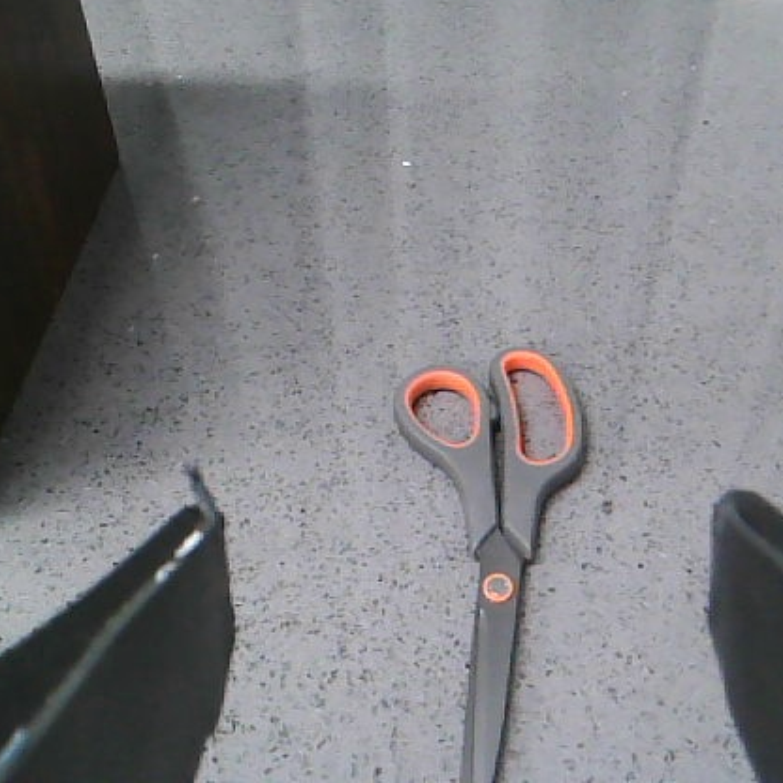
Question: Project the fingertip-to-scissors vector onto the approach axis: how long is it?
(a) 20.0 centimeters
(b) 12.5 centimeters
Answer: a

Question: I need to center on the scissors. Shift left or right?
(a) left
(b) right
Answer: b

